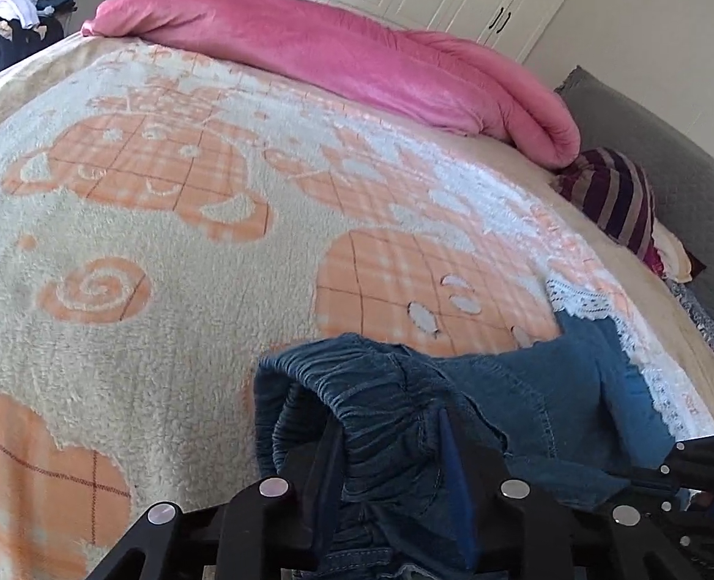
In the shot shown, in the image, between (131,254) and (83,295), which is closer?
(83,295)

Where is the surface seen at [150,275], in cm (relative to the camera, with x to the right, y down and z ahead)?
(-13.1, -1.2, 21.4)

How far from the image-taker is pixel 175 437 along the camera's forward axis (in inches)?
5.77

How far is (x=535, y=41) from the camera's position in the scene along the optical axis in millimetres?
2291

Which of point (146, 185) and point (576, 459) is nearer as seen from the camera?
point (576, 459)

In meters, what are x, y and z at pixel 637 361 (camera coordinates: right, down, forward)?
(0.377, 0.089, 0.398)

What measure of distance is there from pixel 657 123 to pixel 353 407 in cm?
215.2

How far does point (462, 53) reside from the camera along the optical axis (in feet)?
3.556

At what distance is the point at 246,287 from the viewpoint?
0.792 feet

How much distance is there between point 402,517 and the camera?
13.6cm

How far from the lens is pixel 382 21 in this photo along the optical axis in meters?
2.130

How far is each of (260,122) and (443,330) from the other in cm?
35.5

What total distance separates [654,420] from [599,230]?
0.855m

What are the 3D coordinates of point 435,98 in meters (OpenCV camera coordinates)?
(0.183, -0.483, 0.837)

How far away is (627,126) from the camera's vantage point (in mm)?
1446

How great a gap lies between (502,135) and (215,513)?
1.425 metres

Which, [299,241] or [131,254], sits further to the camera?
[299,241]

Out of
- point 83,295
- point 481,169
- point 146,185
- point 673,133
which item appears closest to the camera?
point 83,295

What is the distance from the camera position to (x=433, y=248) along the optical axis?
387 millimetres

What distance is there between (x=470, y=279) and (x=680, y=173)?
1.638 m

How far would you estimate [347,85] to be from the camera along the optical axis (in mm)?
738

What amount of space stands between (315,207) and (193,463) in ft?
0.827

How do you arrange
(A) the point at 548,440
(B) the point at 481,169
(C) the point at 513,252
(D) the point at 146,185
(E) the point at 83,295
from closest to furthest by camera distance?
(E) the point at 83,295 → (A) the point at 548,440 → (D) the point at 146,185 → (C) the point at 513,252 → (B) the point at 481,169
